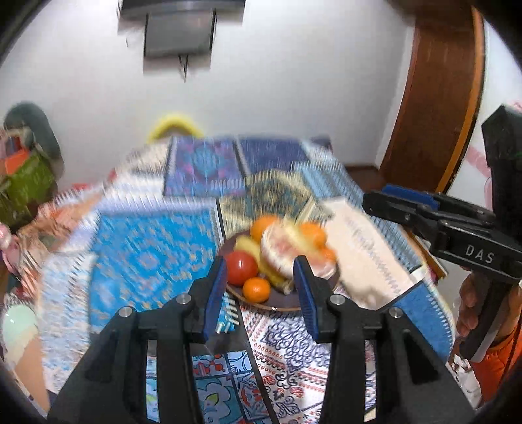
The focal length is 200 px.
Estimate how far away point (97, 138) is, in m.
0.910
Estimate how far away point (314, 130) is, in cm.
151.8
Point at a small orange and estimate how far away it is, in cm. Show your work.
Pixel: (256, 289)
Endpoints: (242, 290), (270, 290)
Apparent size = 270 − 242 = 28 px
Physical size ≈ 3.4 cm
Depth = focal length × physical size / apparent size = 200 × 3.4 / 28 = 24.3 cm
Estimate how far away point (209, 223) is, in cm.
37.6
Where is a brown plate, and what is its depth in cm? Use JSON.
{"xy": [280, 302], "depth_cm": 24.1}
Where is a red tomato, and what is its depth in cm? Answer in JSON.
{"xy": [241, 265], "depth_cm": 24.8}
